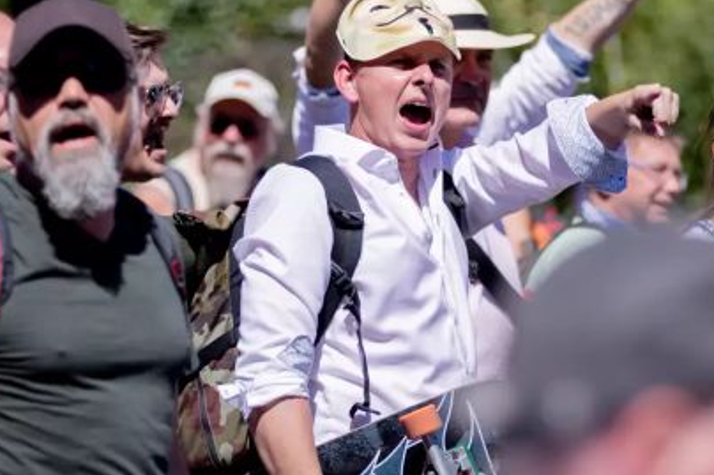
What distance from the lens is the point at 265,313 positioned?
10.4 meters

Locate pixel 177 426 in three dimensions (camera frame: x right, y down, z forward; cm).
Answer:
(-39, 41, 1016)

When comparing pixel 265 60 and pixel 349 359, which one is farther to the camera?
pixel 265 60

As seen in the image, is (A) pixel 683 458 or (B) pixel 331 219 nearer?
(A) pixel 683 458

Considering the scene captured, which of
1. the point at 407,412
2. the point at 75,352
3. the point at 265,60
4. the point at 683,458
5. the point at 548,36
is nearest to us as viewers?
the point at 683,458

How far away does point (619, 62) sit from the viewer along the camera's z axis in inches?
1545

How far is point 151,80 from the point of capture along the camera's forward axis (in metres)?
12.1

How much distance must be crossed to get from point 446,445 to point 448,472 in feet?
0.21

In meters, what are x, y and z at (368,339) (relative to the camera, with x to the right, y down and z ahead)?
(0.03, 0.24, 10.70)

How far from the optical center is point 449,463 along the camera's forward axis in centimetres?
1056

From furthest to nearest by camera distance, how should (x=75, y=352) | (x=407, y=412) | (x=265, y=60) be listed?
1. (x=265, y=60)
2. (x=407, y=412)
3. (x=75, y=352)

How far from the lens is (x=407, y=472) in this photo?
10554 mm

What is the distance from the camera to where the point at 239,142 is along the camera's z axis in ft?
60.7

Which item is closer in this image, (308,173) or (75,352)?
(75,352)

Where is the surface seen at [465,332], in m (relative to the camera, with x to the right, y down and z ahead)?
(0.26, 0.23, 11.00)

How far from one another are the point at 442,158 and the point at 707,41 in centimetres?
2896

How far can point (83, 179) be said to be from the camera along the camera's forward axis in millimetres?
8517

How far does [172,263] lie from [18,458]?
0.89m

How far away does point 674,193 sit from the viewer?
724 inches

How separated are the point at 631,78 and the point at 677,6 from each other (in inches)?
114

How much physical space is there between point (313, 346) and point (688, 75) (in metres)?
30.4

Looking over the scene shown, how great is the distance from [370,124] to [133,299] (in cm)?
240

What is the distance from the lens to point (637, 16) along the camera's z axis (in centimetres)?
4153
